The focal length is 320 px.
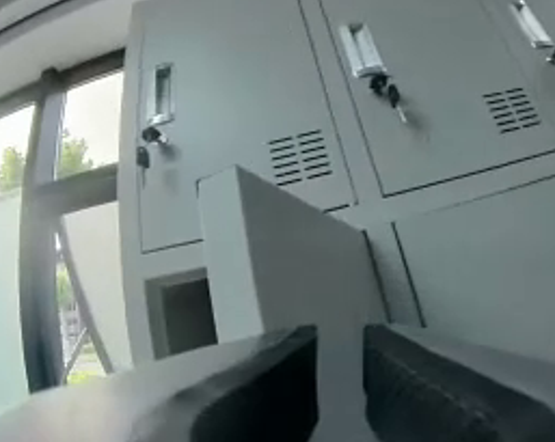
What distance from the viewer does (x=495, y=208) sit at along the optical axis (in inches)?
12.61

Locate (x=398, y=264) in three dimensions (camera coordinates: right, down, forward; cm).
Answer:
(12.6, 4.9, 33.2)

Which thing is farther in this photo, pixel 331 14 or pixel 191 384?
pixel 331 14

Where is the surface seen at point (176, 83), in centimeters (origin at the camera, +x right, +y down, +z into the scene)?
(-15.0, -19.1, 43.7)

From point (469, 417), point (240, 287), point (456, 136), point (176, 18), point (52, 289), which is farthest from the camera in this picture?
point (52, 289)

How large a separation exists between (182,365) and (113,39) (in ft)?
5.710

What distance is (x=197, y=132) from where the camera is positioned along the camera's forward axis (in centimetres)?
41.3

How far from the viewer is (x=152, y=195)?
405 mm

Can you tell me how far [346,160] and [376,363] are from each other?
11.68 inches

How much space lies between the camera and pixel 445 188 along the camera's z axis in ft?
1.106

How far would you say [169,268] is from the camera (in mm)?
380

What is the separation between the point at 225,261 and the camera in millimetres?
128

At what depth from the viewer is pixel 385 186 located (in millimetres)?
352

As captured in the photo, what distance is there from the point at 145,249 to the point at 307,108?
0.260 m

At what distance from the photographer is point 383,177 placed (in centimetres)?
35.4

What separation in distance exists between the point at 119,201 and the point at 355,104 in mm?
325

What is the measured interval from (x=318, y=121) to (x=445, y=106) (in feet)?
0.546

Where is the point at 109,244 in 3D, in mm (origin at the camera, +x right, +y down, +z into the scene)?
(-677, 107, 1296)

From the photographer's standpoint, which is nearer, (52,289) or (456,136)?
(456,136)

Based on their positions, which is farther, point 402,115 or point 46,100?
point 46,100

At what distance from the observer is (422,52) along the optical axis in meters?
0.379

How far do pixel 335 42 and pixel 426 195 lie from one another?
25.0cm

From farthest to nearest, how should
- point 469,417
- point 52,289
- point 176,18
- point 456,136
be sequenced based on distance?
1. point 52,289
2. point 176,18
3. point 456,136
4. point 469,417
